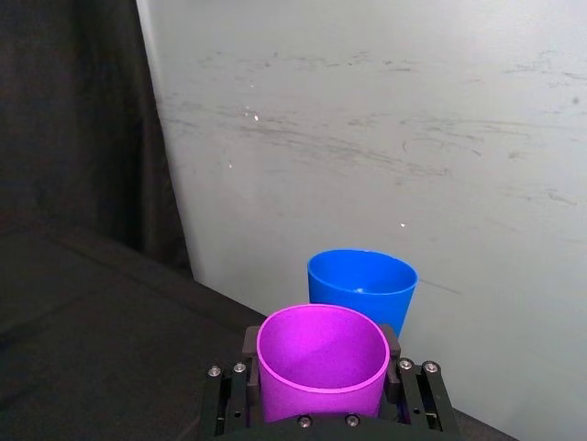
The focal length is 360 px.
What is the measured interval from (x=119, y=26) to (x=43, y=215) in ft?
1.37

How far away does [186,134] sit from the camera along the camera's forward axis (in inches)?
34.02

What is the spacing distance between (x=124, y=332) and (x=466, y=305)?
494mm

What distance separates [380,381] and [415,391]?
0.61 inches

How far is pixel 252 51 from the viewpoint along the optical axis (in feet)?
2.16

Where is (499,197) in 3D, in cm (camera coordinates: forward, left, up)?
(48.5, -27.9, 3.3)

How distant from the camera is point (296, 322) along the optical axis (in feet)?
0.53

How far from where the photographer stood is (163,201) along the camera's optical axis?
2.929 feet

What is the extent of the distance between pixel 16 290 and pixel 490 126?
0.67 metres

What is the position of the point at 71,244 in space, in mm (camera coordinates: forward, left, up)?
(610, 376, -40)

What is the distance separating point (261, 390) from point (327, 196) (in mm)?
542

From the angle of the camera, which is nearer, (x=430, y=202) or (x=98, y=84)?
(x=430, y=202)

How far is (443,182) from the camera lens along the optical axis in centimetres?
52.4

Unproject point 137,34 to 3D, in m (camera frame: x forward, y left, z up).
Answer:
(0.771, 0.335, 0.402)

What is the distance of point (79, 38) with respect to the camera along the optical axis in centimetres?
68.8

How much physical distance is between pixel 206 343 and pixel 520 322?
0.45 meters

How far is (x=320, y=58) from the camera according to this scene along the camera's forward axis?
579 mm

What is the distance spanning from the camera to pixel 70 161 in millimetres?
727

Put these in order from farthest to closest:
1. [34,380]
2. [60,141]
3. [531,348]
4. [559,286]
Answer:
[60,141] → [531,348] → [559,286] → [34,380]

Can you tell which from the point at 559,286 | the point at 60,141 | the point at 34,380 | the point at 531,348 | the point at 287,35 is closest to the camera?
the point at 34,380

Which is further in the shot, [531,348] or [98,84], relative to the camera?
[98,84]

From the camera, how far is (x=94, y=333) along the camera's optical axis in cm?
41.5

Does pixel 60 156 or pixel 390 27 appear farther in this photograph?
pixel 60 156
